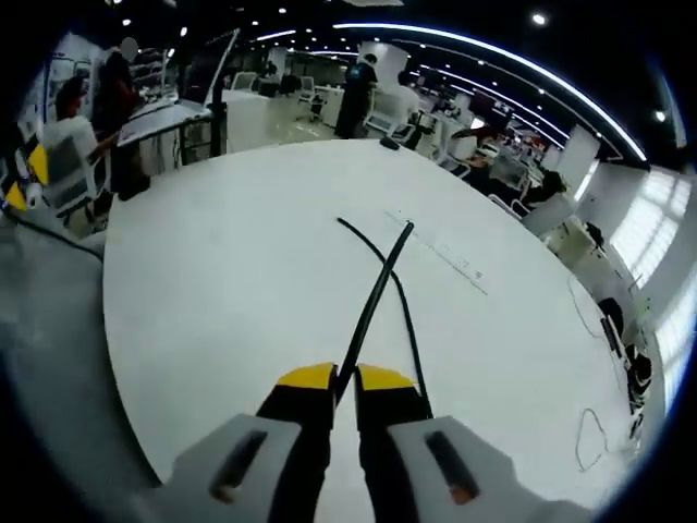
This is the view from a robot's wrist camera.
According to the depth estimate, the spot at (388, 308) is 315 mm from the camera.
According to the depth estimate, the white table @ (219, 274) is 291 mm from the camera.
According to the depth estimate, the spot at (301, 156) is 630 mm from the camera.
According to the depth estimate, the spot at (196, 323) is 232 mm from the camera.
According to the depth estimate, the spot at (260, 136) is 1912 mm from the camera.
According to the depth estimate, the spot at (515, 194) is 1652 mm from the camera.
